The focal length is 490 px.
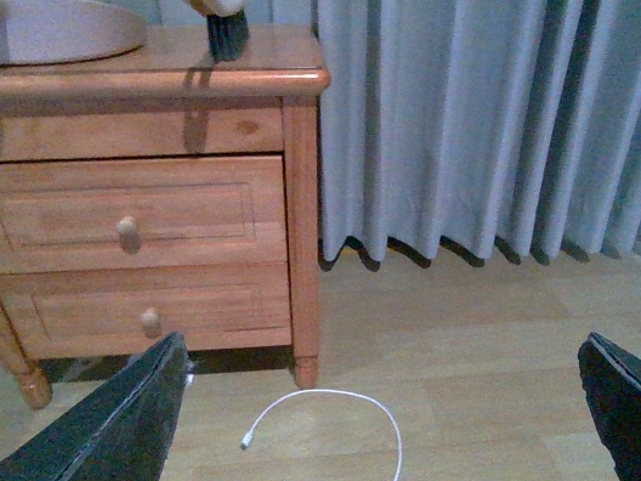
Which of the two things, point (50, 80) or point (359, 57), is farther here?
point (359, 57)

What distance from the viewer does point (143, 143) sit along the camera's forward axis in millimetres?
540

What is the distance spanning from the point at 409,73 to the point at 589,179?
0.41 m

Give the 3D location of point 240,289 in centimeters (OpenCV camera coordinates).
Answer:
(-10.5, 6.6, 64.9)

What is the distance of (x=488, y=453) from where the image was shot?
27.31 inches

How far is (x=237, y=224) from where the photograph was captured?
1.970 feet

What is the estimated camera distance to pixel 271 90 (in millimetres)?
506

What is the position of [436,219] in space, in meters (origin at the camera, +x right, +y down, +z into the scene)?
(0.226, -0.042, 0.936)

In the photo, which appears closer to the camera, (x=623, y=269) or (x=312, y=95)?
(x=312, y=95)

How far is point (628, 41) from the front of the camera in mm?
804

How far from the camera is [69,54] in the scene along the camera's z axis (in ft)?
1.71

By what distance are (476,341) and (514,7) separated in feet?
1.94

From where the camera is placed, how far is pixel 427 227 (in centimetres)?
94.5

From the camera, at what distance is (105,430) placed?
73 millimetres

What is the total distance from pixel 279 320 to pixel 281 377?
178mm

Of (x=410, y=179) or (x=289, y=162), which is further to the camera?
(x=410, y=179)

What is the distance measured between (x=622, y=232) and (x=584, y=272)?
163 millimetres
